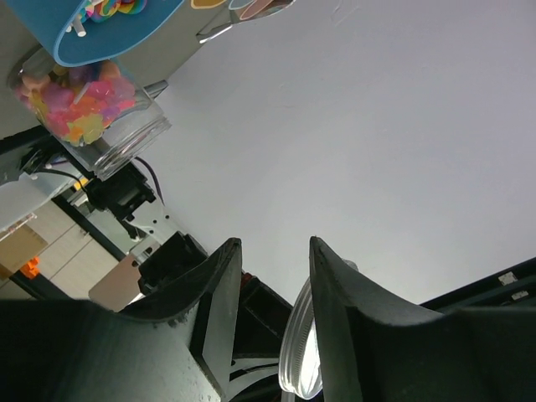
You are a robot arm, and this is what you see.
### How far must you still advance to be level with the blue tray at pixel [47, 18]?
73mm.

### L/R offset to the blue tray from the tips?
102mm to the left.

